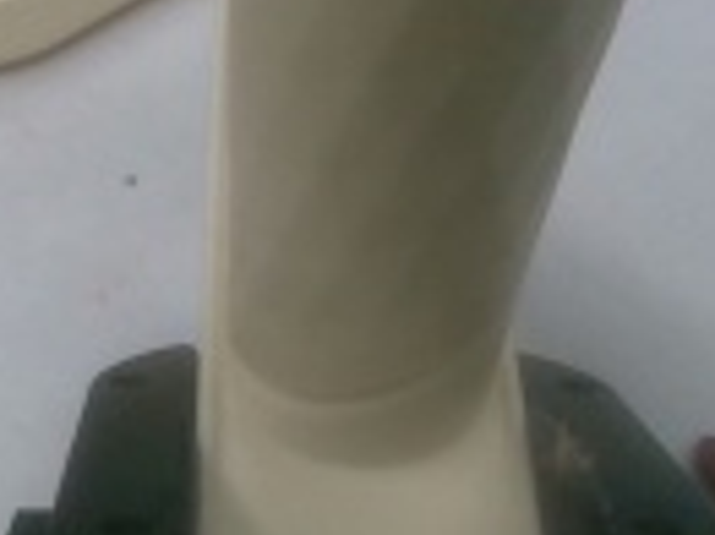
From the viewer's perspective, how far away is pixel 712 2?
255mm

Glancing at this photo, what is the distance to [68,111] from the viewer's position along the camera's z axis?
259mm

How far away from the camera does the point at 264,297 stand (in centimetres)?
9.2

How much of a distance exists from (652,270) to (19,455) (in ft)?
0.375

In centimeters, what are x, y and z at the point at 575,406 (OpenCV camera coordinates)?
(1.7, 1.1, 9.7)

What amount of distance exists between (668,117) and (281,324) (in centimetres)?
16.0

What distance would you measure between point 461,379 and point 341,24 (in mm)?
36

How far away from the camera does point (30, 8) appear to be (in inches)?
10.23

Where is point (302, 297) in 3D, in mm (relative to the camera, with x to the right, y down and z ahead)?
(-4, 2, 90)

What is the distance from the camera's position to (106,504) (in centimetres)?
8.1

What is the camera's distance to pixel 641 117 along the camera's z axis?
23.7 centimetres

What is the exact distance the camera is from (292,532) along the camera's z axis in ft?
0.291

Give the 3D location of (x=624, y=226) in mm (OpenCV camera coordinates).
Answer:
(47, -7, 219)

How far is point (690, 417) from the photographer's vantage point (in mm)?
192

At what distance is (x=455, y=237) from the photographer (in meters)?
0.085

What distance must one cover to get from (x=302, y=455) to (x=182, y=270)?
0.442ft
